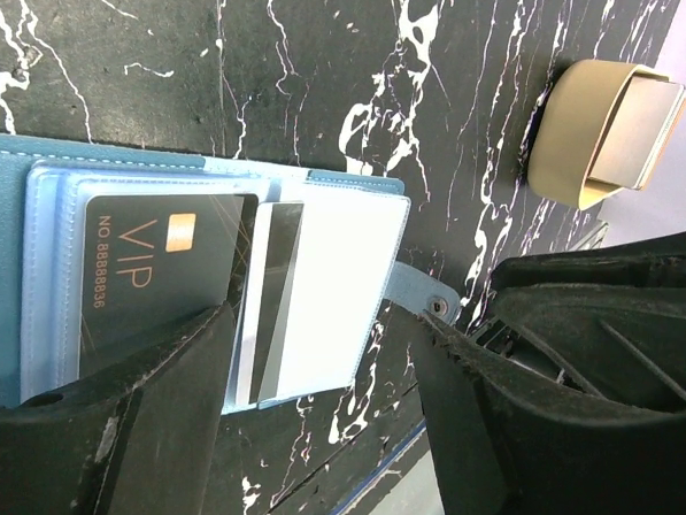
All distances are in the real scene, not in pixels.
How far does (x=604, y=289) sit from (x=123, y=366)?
0.15m

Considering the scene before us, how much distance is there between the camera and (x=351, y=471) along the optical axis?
1.053ft

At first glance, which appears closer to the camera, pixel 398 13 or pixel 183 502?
pixel 183 502

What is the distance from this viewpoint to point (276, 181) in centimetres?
14.7

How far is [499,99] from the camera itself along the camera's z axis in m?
0.27

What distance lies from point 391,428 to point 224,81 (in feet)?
0.95

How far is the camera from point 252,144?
0.14m

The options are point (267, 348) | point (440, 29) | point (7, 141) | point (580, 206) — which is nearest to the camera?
point (7, 141)

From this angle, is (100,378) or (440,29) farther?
(440,29)

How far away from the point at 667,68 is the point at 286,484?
0.62 metres

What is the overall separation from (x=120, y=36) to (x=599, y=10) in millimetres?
351

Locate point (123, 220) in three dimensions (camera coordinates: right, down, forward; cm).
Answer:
(-5.5, -0.9, 11.0)

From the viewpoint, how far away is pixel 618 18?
0.37m

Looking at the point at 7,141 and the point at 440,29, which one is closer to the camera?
the point at 7,141

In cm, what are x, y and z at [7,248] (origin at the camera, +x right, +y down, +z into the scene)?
(-7.7, -0.2, 9.9)

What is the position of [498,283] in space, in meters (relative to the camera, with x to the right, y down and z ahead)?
(0.064, 0.011, 0.188)

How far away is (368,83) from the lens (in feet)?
0.57

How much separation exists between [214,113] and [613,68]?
0.29 metres

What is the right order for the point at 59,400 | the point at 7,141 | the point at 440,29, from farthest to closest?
the point at 440,29 → the point at 7,141 → the point at 59,400

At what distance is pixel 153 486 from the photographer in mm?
82

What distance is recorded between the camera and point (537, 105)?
0.31m

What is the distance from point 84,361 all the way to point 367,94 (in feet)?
0.44

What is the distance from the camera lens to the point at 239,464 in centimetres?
21.0
